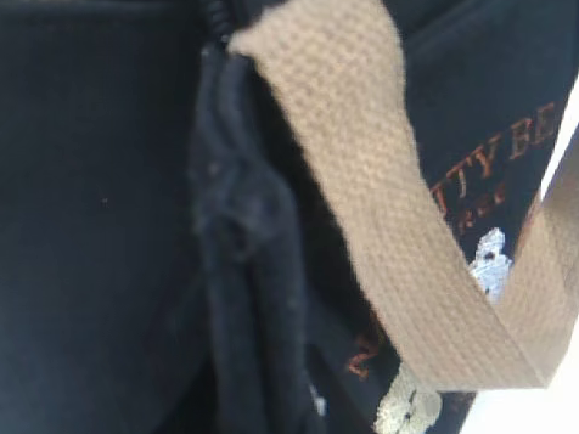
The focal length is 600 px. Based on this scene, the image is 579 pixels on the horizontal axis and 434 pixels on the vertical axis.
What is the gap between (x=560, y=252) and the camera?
8.25 inches

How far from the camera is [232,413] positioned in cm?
8.9

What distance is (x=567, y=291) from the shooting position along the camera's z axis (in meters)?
0.208

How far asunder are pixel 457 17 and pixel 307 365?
0.086 metres

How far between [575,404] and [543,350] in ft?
0.130

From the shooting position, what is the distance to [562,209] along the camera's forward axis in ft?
0.690

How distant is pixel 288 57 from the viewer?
91 mm

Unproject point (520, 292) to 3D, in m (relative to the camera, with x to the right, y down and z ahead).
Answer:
(0.076, 0.025, 0.204)

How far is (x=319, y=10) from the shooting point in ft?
0.304

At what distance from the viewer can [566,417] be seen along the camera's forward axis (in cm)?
22.2

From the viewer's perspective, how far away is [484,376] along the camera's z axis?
0.482ft

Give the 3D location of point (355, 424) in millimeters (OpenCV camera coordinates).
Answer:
(10, 30, 88)

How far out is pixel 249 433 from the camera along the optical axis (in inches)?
3.43

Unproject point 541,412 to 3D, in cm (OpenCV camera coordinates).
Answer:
(9.1, 7.1, 22.3)
